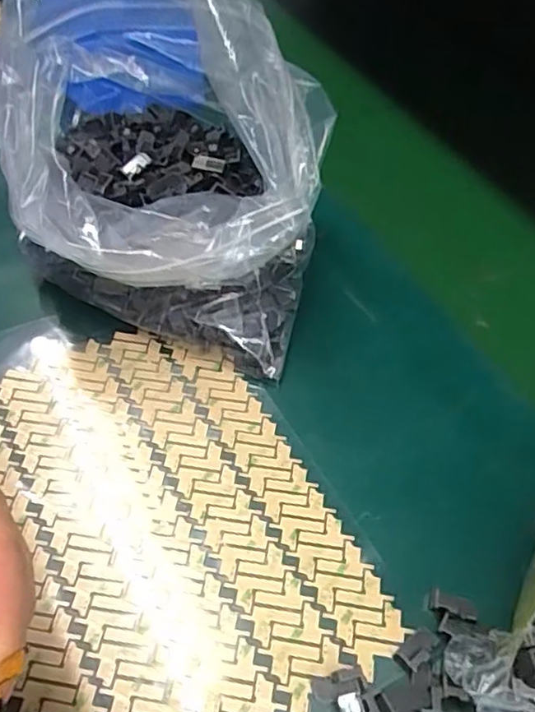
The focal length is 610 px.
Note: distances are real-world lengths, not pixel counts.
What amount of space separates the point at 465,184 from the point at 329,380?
0.248m

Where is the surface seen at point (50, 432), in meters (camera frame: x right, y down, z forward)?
(-0.120, 0.043, 0.335)

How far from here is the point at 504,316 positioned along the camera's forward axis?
0.421 m

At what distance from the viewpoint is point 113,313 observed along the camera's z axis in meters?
0.373

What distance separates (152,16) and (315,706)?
1.206 feet

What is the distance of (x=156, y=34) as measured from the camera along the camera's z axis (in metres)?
0.366

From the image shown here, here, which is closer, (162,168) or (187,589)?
(187,589)

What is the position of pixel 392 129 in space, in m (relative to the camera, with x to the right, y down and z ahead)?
(0.109, -0.198, 0.562)

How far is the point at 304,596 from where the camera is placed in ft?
0.914

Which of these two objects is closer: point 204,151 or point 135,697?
point 135,697

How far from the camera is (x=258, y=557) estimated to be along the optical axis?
11.46 inches

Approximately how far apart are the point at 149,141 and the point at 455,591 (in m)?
0.325

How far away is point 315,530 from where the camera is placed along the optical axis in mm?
301

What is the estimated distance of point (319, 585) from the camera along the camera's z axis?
0.924ft

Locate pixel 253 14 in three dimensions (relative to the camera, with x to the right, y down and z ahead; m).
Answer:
(-0.008, -0.180, 0.339)

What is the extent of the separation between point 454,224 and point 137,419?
0.963ft

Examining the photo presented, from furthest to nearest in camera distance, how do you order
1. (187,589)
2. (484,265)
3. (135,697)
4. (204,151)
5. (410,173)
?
(410,173) > (484,265) > (204,151) > (187,589) > (135,697)

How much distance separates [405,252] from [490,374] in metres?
0.117

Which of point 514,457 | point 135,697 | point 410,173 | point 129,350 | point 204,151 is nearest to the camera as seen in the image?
point 135,697

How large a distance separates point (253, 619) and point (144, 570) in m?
0.057

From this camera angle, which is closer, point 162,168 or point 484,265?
point 162,168

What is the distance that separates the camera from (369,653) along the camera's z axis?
26.5 centimetres

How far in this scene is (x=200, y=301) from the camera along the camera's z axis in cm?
36.1
